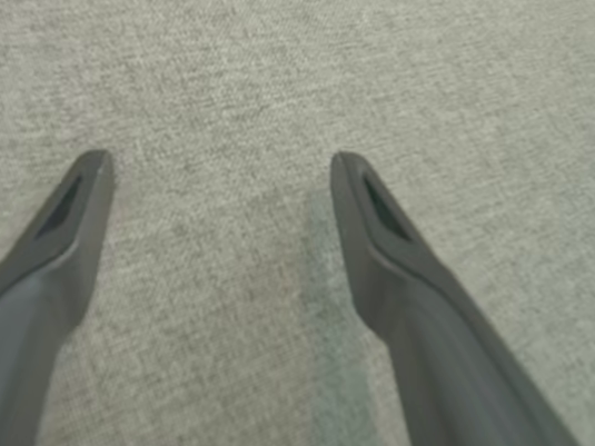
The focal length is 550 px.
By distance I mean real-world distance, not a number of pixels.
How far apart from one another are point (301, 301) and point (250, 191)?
21mm

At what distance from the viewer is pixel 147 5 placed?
0.103 metres

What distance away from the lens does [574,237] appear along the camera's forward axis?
0.470 ft

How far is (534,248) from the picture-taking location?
0.440ft

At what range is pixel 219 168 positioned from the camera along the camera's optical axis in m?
0.099

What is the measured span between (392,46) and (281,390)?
85 mm

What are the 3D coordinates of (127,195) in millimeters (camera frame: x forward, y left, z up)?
(89, 29, 5)

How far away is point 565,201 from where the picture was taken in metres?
0.146

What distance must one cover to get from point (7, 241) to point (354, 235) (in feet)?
0.175

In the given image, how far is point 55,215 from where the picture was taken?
3.09 inches

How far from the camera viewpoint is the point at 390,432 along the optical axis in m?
0.103

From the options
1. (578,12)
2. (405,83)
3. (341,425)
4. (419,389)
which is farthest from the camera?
(578,12)

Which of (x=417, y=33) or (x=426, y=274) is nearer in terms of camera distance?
(x=426, y=274)

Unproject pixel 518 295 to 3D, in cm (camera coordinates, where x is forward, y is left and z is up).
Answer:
(12.8, -4.6, -1.5)

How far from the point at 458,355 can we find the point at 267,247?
38 mm

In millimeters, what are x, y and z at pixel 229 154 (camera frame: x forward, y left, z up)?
(101, 13, 13)

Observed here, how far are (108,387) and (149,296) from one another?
1.5 centimetres

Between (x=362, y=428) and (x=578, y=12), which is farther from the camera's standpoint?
(x=578, y=12)

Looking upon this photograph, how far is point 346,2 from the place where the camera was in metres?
0.131

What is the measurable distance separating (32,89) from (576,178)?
0.133 metres

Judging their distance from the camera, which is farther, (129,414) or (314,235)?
(314,235)

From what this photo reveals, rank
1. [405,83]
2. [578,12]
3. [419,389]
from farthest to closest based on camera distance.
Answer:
[578,12], [405,83], [419,389]

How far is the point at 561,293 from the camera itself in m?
0.134
